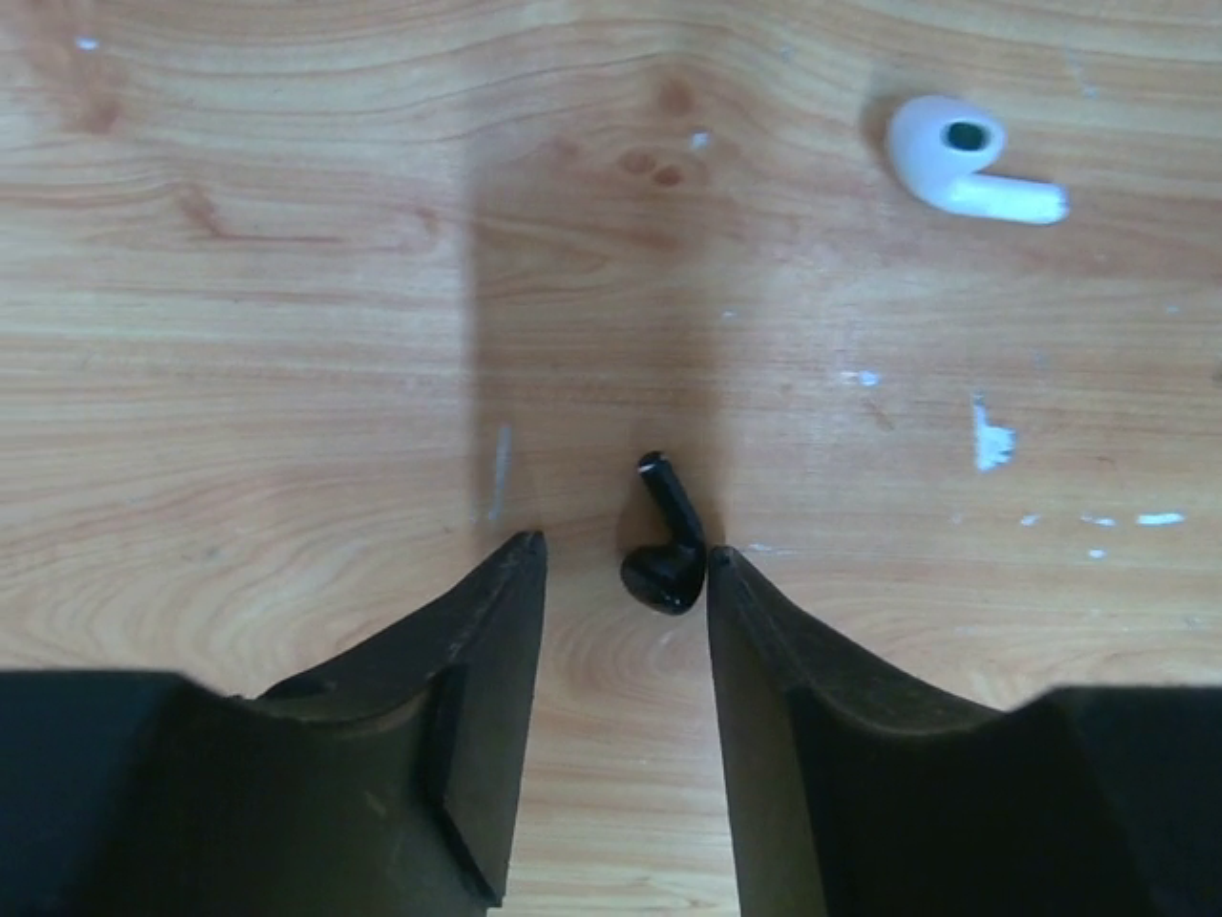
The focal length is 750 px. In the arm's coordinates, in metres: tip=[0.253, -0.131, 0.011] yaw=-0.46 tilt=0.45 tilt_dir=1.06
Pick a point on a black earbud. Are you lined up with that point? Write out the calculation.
Black earbud: at (671, 575)
Going straight down, the gripper lands at: (619, 554)
Offset right in the image ≈ 0.010 m
Offset up in the image ≈ -0.002 m
Image right, in the arm's axes = (cos(yaw), sin(yaw)) = (cos(-0.46), sin(-0.46)) = (0.896, -0.444)
Image up, in the arm's axes = (-sin(yaw), cos(yaw)) = (0.444, 0.896)
Move = offset right · image right + offset up · image up = 0.010 · (0.896, -0.444) + (-0.002) · (0.444, 0.896) = (0.008, -0.006) m
Goal = tip + move = (0.253, -0.131) + (0.008, -0.006) = (0.261, -0.137) m
Length of the move = √(0.008² + (-0.006)²) = 0.010 m
Lined up (within 0.02 m)? 0.010 < 0.02, so yes
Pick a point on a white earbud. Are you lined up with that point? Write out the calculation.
White earbud: at (965, 163)
Going straight down, the gripper lands at: (619, 554)
Offset right in the image ≈ 0.048 m
Offset up in the image ≈ 0.075 m
Image right, in the arm's axes = (cos(yaw), sin(yaw)) = (cos(-0.46), sin(-0.46)) = (0.896, -0.444)
Image up, in the arm's axes = (-sin(yaw), cos(yaw)) = (0.444, 0.896)
Move = offset right · image right + offset up · image up = 0.048 · (0.896, -0.444) + 0.075 · (0.444, 0.896) = (0.076, 0.046) m
Goal = tip + move = (0.253, -0.131) + (0.076, 0.046) = (0.329, -0.085) m
Length of the move = √(0.076² + 0.046²) = 0.089 m
Lined up (within 0.02 m)? 0.089 ≥ 0.02, so no
